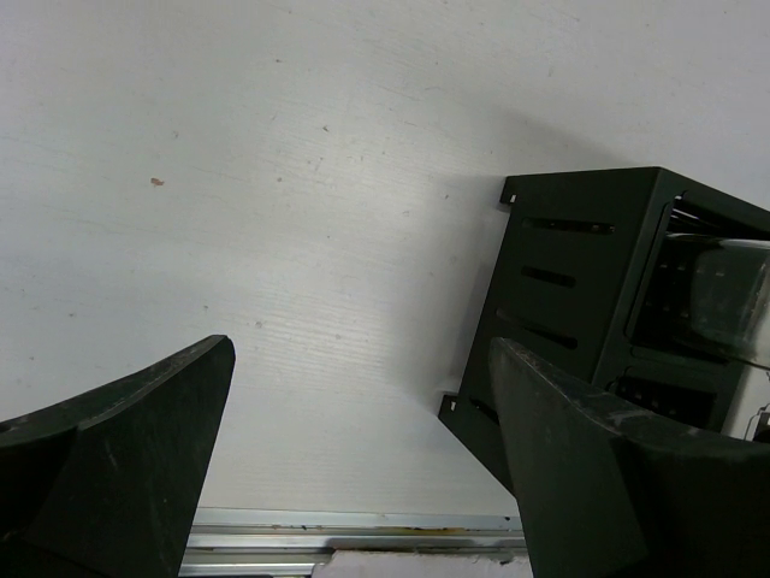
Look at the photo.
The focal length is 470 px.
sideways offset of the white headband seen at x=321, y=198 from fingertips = white headband not visible
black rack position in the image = x=578, y=302
